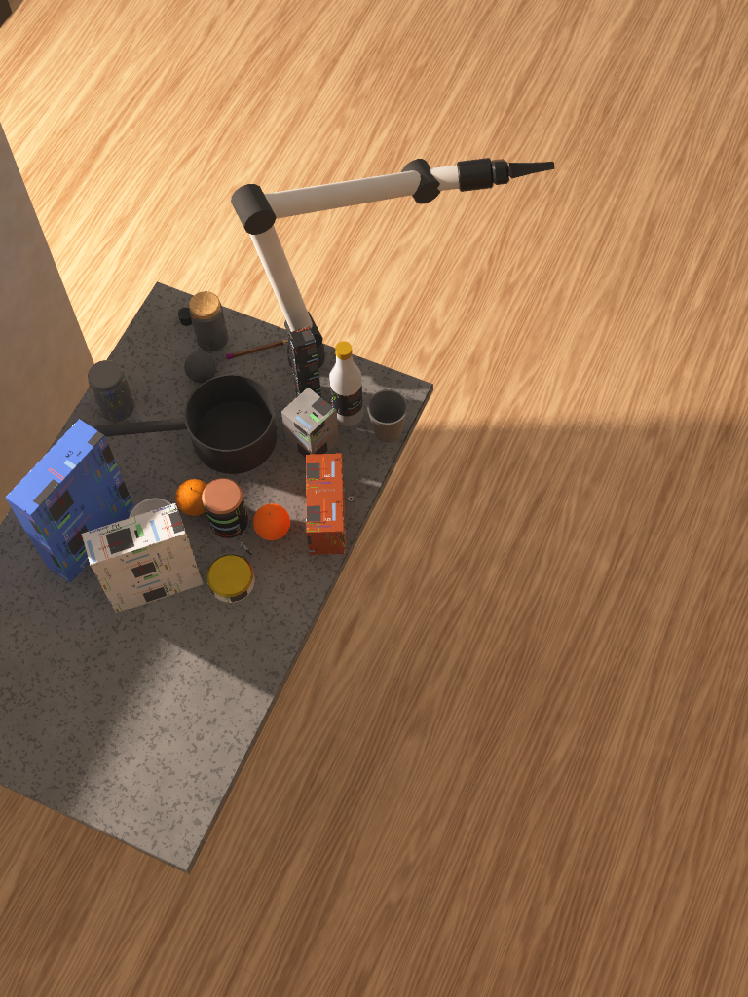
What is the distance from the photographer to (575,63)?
4131 millimetres

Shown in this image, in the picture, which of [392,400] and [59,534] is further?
[392,400]

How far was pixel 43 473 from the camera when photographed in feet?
7.11

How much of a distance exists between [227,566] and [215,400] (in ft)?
1.20

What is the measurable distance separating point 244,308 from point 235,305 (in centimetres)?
3.1

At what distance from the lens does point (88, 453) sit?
2183 millimetres

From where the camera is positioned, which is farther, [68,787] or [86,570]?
[86,570]

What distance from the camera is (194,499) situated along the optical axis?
7.847 feet

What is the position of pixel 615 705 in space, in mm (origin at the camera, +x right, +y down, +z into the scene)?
(592, 508, 3161)

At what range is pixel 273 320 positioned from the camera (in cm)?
370.0

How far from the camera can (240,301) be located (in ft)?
12.25

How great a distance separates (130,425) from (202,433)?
0.542ft

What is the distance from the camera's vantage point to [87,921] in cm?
295.2

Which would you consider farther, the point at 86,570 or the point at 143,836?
the point at 86,570

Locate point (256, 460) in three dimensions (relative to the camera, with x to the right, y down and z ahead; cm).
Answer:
(-22.5, -7.4, 246.3)

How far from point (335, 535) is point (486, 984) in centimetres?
120.1

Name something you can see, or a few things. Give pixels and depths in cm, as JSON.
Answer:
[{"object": "jar", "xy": [208, 321], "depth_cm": 251.4}, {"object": "cup", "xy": [387, 414], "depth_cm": 251.4}]

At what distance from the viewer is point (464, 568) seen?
10.944 feet
